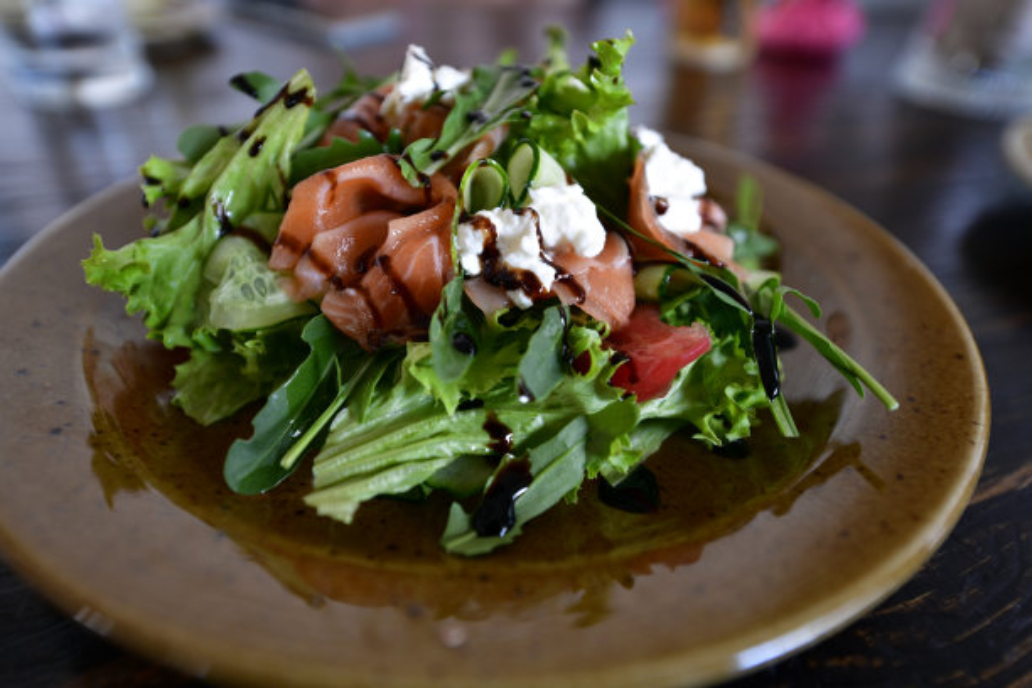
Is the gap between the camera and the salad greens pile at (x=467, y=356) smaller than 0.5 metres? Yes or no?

yes

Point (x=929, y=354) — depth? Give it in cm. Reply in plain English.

Looking through the camera, point (x=929, y=354) is about 31 centimetres away.

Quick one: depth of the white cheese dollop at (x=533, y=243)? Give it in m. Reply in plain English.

The white cheese dollop at (x=533, y=243) has a depth from the camera of 0.28 metres.

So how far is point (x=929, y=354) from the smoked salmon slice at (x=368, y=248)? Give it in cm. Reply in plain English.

The direct distance between point (x=929, y=354) and the smoked salmon slice at (x=368, y=248) works out to 15 centimetres.

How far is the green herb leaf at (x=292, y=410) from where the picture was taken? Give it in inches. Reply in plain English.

The green herb leaf at (x=292, y=410) appears at a camera distance of 11 inches.

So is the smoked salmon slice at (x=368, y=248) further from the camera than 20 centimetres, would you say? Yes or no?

yes

